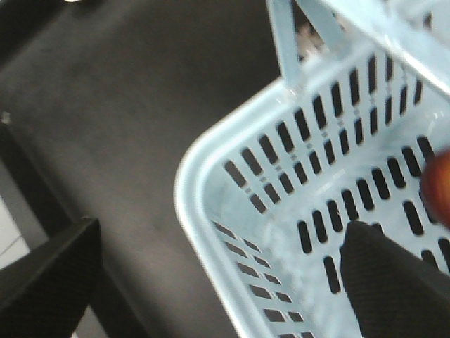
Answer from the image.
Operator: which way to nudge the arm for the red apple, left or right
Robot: right
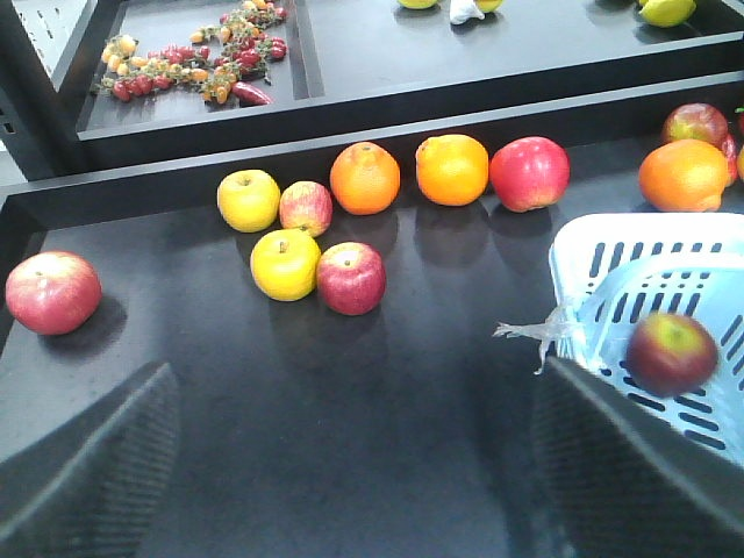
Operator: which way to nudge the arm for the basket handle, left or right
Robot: right
